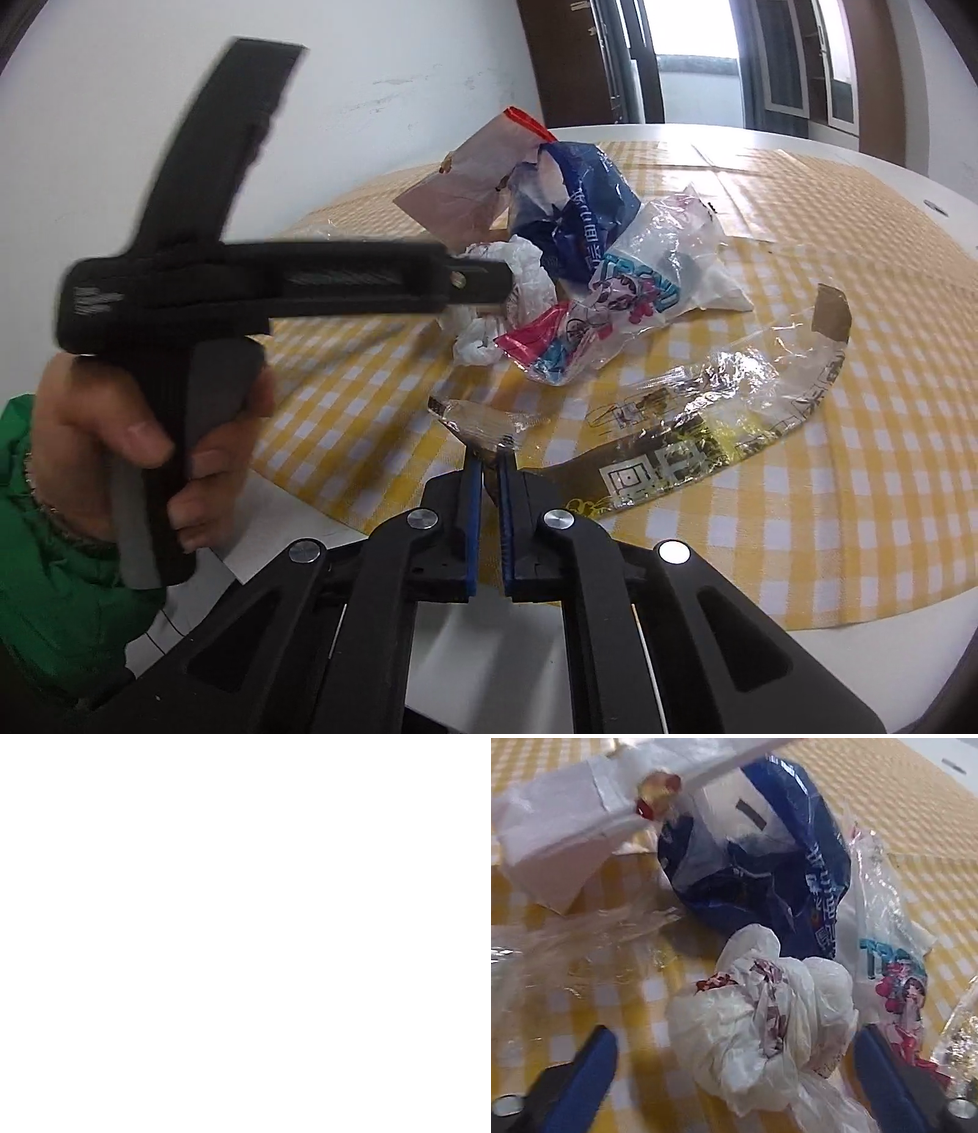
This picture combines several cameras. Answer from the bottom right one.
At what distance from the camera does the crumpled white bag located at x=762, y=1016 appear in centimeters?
Roughly 11.0 centimeters

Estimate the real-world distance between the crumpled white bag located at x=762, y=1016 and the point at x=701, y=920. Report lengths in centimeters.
Roughly 8.3 centimeters

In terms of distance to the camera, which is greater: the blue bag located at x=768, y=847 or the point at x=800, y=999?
The blue bag located at x=768, y=847

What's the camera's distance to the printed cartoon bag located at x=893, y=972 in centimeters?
Roughly 15.1 centimeters

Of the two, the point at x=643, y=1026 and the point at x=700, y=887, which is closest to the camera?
The point at x=643, y=1026

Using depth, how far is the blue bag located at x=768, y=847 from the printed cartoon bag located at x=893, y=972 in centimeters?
Roughly 7.7 centimeters

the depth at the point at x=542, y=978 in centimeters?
Roughly 14.8 centimeters

